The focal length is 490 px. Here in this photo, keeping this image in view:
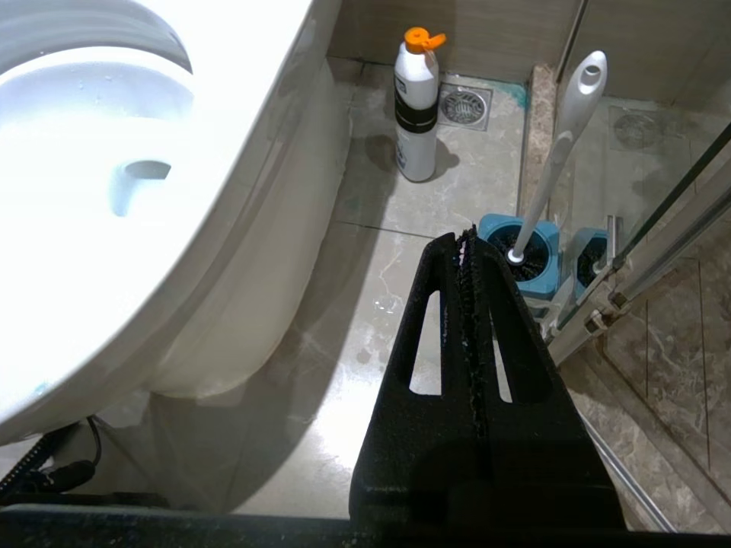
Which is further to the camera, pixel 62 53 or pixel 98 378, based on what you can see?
pixel 62 53

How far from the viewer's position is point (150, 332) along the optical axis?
14.81 inches

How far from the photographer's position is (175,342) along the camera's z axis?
1.467 feet

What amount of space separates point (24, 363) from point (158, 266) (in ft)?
0.320

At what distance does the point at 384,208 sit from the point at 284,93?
0.418 meters

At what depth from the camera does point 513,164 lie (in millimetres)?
856

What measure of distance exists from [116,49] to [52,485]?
0.463 meters

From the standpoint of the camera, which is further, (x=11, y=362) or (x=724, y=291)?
(x=724, y=291)

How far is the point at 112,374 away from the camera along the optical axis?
0.379m

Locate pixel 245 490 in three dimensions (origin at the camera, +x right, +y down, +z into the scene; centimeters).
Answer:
(-16.1, 29.4, 68.1)

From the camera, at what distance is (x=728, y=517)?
561mm

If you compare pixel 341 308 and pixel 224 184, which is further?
pixel 341 308

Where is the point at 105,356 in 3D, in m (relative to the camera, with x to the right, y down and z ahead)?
(-0.172, 0.055, 0.343)

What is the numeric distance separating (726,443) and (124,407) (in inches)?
32.96

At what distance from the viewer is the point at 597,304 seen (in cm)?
44.4

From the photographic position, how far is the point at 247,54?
0.419 meters

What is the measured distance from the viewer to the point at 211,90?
410mm

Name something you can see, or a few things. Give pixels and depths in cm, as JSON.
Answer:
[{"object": "floor drain", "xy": [466, 106], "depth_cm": 92.2}, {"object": "orange cap", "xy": [417, 39], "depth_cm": 63.4}]
